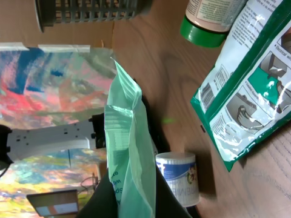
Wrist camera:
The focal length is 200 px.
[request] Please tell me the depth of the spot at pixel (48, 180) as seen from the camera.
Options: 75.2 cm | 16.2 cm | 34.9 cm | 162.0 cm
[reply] 162.0 cm
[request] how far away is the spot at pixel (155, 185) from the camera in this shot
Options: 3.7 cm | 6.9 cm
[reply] 6.9 cm
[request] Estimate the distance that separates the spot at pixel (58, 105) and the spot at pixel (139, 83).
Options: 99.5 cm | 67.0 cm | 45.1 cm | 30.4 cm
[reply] 67.0 cm
